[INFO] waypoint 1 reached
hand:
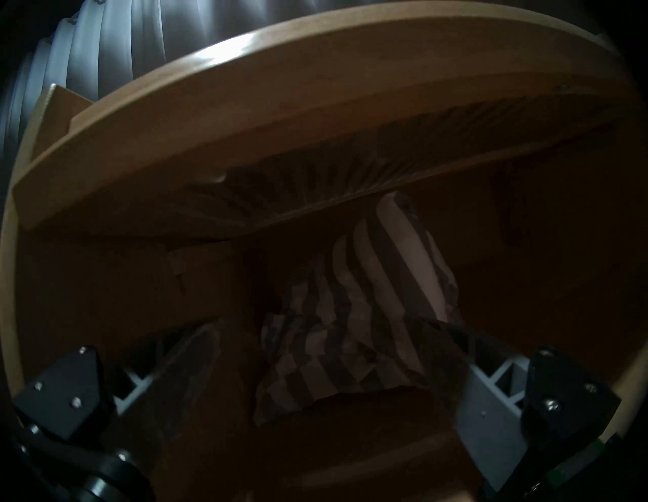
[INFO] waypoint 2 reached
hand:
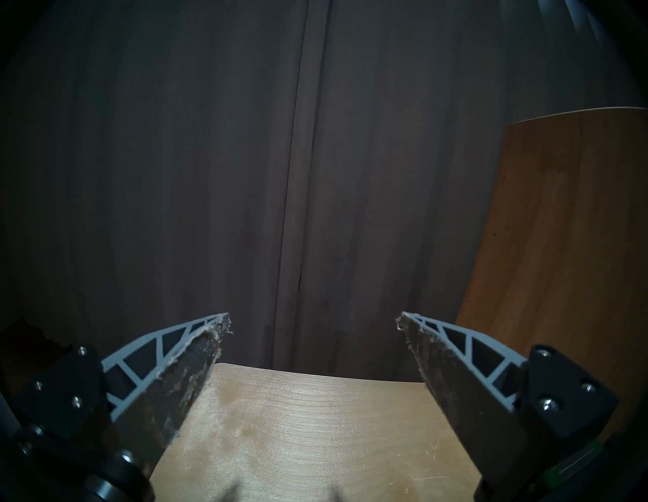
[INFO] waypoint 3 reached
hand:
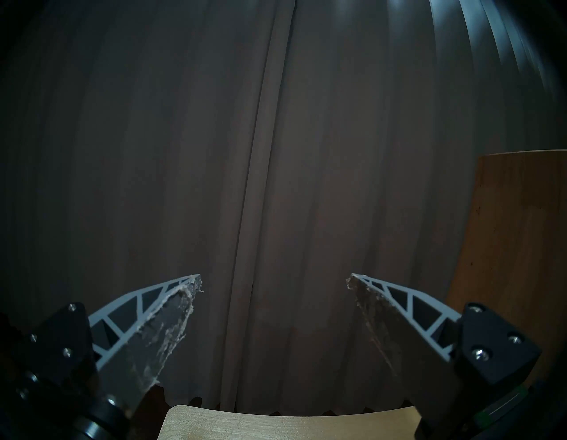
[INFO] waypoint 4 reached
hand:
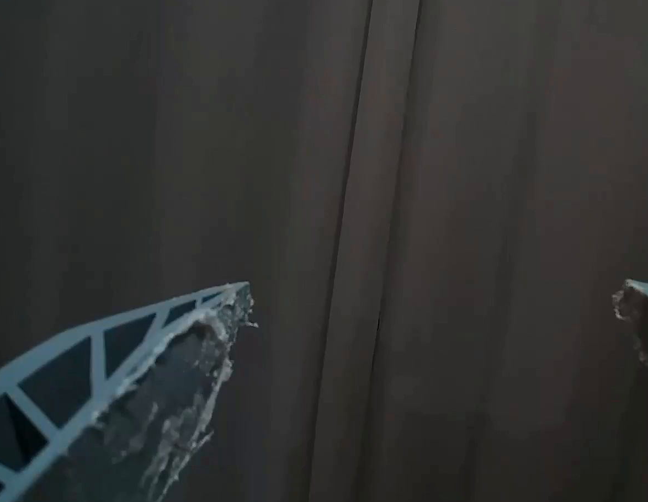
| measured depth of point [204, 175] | 0.806 m |
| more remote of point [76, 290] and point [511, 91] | point [76, 290] |
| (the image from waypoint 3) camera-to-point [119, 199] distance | 0.724 m |
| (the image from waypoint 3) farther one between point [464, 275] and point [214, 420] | point [464, 275] |
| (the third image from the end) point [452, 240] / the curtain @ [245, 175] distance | 0.778 m |
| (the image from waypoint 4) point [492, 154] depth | 0.751 m |
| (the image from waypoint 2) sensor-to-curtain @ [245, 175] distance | 0.815 m |
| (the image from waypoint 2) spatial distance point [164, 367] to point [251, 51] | 0.947 m |
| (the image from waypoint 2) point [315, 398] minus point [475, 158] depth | -0.491 m |
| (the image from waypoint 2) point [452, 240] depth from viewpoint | 0.887 m |
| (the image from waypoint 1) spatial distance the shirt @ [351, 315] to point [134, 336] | 0.128 m |
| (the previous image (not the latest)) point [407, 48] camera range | 0.765 m |
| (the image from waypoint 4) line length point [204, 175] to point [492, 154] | 0.419 m |
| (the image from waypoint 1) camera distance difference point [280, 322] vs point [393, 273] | 0.076 m |
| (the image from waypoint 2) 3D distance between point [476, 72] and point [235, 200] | 0.960 m |
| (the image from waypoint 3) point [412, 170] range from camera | 0.814 m |
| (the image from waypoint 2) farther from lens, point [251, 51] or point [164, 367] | point [251, 51] |
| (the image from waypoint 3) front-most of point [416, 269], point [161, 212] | point [161, 212] |
